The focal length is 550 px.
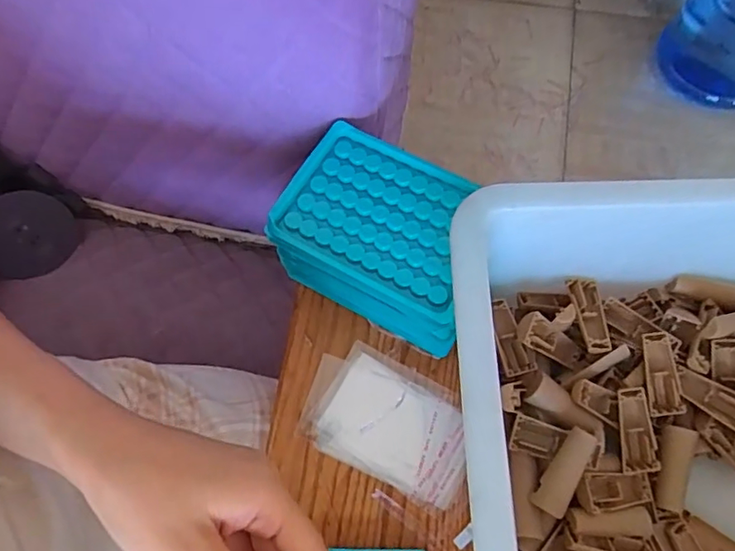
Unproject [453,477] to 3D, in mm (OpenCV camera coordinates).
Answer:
(56, 133, 361)

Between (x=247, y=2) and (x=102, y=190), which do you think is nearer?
(x=247, y=2)

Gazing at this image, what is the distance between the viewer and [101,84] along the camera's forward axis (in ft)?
1.286

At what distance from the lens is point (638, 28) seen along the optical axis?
112.0 centimetres

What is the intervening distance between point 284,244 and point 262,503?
169mm

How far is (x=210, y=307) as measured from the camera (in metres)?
0.509

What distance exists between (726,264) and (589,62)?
0.893 meters

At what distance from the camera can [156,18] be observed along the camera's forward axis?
1.088 ft

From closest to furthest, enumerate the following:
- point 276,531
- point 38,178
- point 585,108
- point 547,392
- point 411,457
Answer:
point 276,531, point 547,392, point 411,457, point 38,178, point 585,108

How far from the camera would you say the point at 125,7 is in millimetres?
330

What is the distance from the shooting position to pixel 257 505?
0.760ft

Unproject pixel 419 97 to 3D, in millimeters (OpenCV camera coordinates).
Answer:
(104, -360, 1108)

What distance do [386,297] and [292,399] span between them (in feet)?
0.344

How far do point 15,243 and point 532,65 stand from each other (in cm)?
99.0

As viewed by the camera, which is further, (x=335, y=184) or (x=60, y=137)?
(x=60, y=137)

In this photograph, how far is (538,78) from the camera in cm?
111.0

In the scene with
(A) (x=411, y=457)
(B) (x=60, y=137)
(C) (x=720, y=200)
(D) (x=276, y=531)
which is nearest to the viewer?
(D) (x=276, y=531)

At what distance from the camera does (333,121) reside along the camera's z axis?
1.239 ft

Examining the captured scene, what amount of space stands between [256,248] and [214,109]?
0.186 metres

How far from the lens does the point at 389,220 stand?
350 millimetres

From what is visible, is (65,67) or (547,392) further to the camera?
(65,67)

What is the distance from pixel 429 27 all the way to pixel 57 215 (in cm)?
90.5

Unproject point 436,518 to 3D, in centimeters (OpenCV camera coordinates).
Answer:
(4.4, 15.5, 35.1)
